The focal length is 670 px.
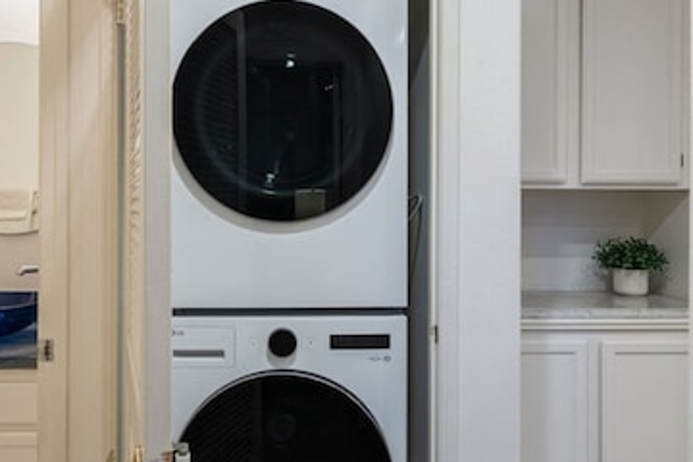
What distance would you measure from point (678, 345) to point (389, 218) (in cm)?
124

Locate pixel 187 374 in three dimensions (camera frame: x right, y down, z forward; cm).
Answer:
(-44, 39, 179)

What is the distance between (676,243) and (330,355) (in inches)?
67.8

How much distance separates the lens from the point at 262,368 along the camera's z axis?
5.97 feet

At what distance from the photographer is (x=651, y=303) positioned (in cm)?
266

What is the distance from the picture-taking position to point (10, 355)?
202cm

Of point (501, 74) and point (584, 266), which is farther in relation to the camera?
point (584, 266)

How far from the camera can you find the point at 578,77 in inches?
106

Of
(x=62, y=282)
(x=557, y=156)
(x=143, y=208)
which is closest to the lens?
(x=143, y=208)

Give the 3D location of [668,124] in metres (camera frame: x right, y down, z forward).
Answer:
(1.19, -0.39, 2.73)

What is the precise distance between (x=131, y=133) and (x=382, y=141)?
2.50 feet

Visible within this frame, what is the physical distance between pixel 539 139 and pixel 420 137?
26.3 inches

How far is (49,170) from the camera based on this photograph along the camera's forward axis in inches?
66.2

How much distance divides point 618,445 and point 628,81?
4.36ft

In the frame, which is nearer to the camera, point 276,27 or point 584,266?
point 276,27

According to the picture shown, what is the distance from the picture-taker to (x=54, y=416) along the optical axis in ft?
5.38

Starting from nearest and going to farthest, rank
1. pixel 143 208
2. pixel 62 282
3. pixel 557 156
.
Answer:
pixel 143 208 → pixel 62 282 → pixel 557 156

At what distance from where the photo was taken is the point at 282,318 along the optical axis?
1832 mm

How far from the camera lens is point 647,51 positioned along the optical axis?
2.71 meters

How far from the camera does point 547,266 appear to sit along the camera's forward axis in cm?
297

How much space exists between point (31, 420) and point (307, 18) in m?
1.46

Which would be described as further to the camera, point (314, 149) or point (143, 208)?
point (314, 149)

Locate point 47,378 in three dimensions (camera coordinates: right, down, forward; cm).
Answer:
(-78, 38, 165)
